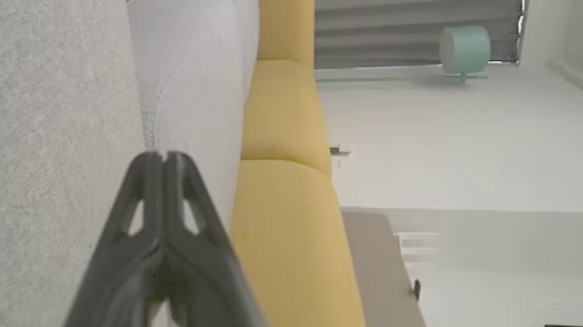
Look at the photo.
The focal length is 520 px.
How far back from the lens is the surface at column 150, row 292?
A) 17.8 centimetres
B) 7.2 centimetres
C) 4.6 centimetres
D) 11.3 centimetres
B
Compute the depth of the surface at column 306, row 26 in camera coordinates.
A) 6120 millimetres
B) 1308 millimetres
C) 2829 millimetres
C
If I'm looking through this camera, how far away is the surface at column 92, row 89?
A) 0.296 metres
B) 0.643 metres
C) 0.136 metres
A
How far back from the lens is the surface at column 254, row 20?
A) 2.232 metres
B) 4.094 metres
A
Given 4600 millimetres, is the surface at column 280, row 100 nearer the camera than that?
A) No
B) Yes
B
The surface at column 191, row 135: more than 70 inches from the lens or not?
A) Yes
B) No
B
